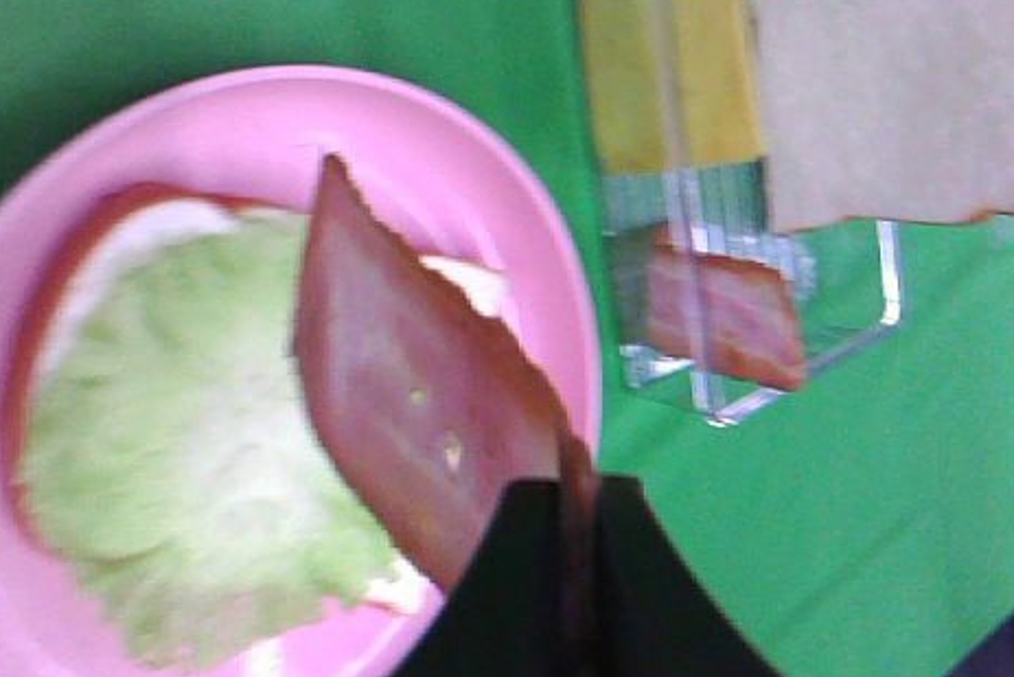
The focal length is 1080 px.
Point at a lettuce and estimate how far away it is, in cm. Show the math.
Pixel: (171, 452)
Endpoints: (119, 220), (254, 643)
Span in the image = sqrt((254 - 119)**2 + (643 - 220)**2) = 444 px
Physical span ~ 11.8 cm
Depth = focal length * physical span / span in the image = 1080 * 11.8 / 444 = 28.7 cm
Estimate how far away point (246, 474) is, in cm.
28.2
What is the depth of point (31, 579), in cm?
26.7
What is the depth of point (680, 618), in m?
0.087
